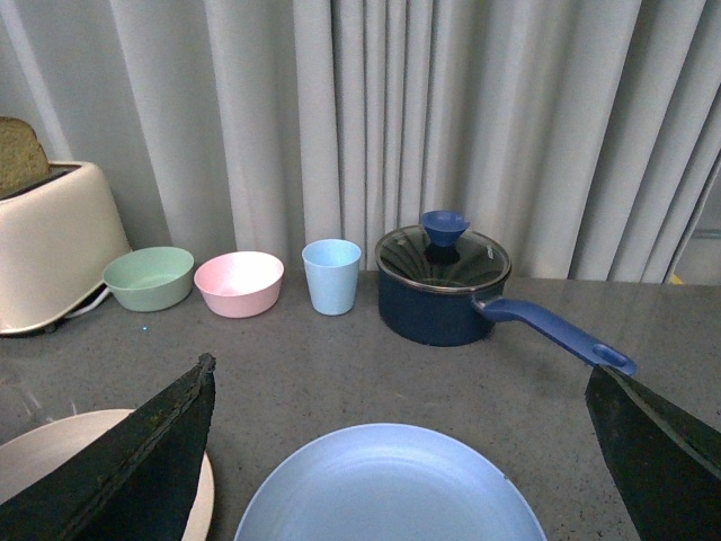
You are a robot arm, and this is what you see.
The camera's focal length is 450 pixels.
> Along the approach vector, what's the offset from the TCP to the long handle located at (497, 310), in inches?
12.2 inches ahead.
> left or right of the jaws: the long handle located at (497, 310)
Easy: right.
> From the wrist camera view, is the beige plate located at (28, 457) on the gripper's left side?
yes
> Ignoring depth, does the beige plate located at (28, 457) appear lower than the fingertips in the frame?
Yes.
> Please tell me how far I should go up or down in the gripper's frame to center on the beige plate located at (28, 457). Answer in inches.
Move the gripper 9.8 inches down.
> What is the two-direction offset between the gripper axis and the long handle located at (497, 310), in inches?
Move 5.2 inches right and 7.7 inches down.
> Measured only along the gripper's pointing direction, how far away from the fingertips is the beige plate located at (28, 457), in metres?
0.170 metres from the fingertips.
